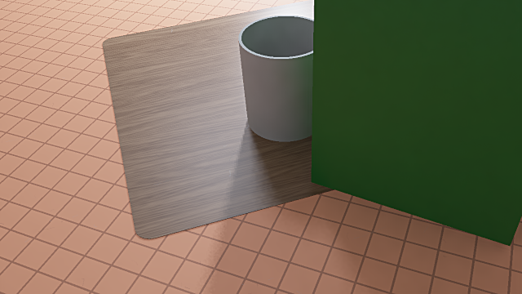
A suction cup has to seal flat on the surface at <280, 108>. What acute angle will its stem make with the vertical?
88 degrees

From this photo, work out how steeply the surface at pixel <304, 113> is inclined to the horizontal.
88 degrees

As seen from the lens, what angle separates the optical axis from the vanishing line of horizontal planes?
40 degrees

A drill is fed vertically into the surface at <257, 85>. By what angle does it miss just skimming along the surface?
1 degree

